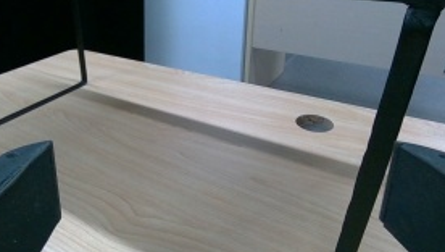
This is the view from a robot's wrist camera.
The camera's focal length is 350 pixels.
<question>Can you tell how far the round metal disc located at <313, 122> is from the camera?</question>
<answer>Roughly 44.8 cm.</answer>
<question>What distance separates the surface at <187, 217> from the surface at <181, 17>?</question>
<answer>Roughly 156.1 cm.</answer>
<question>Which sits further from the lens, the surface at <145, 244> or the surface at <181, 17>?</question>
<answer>The surface at <181, 17>.</answer>
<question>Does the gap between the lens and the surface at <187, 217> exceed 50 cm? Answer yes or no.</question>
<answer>No.</answer>
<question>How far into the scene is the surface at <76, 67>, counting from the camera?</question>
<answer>Roughly 57.8 cm.</answer>
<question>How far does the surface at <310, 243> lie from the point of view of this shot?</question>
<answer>Roughly 27.1 cm.</answer>
